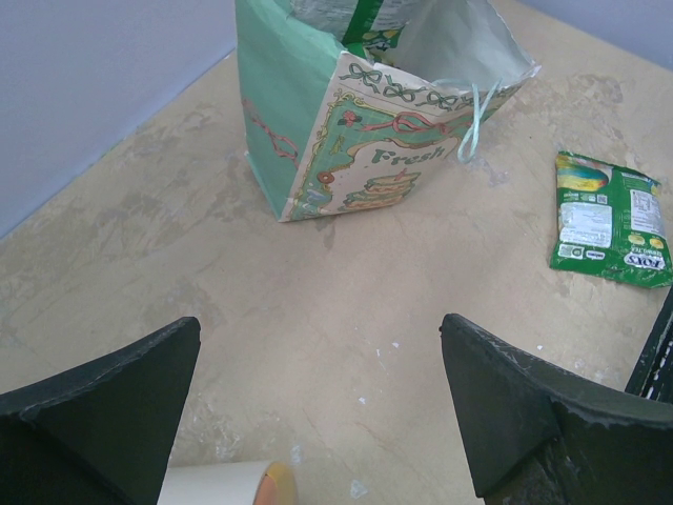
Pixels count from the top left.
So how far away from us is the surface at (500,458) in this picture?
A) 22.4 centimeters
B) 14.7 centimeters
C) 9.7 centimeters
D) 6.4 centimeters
C

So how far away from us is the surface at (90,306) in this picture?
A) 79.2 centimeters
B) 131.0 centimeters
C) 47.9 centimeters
C

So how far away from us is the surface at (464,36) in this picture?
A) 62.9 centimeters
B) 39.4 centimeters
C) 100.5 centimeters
B

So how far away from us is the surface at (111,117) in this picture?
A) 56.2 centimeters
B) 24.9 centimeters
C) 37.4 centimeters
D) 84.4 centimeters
A

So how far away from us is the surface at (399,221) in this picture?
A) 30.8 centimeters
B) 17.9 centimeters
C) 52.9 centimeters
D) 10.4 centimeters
C

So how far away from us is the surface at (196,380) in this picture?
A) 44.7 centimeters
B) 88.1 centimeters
A

